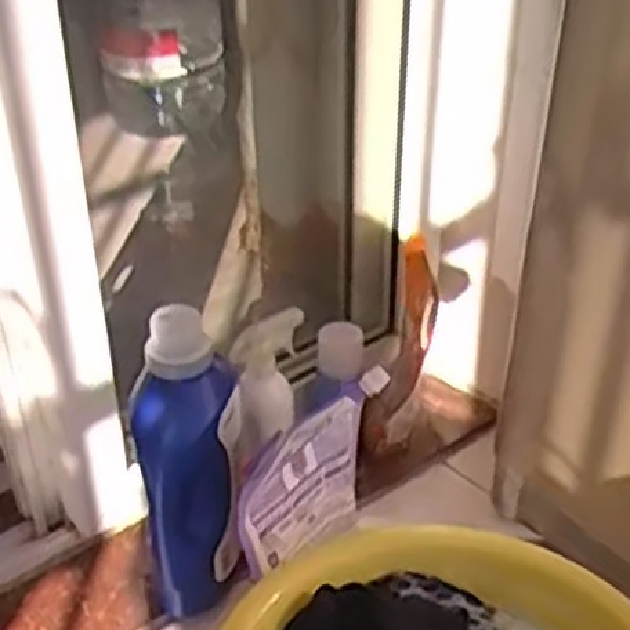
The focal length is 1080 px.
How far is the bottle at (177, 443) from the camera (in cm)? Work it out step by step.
Edge pixels: (183, 303), (183, 618)
Actual span ≈ 30.9 cm
Apparent span = 618 - 303 = 315 px
Distance = focal length × actual span / apparent span = 1080 × 30.9 / 315 = 105.9 cm
